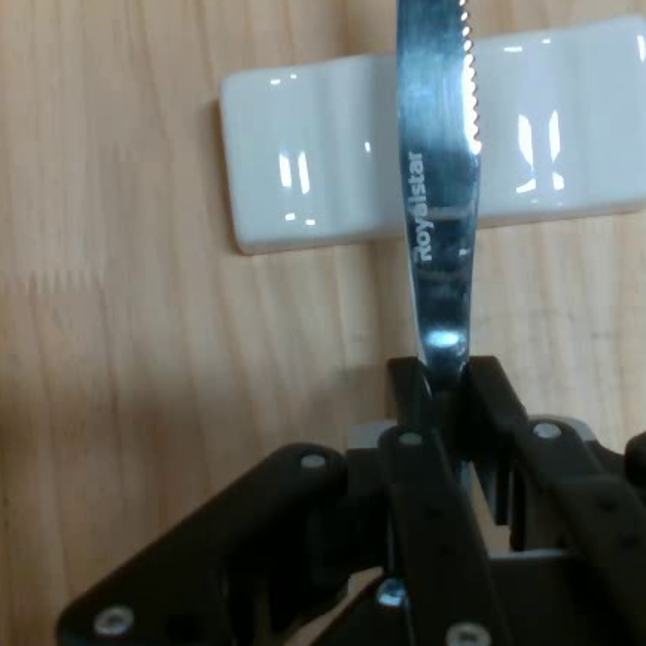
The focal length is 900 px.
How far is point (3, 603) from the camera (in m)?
0.232
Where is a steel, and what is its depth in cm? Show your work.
Location: (435, 45)
Opposite edges: (400, 168), (478, 165)
Span in the image = sqrt((478 - 400)^2 + (168 - 165)^2) = 78 px
Real span: about 1.5 cm
Distance from the camera = focal length * real span / span in the image = 900 * 1.5 / 78 = 17.3 cm
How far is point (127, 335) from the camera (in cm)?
23.8
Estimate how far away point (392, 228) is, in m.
0.219
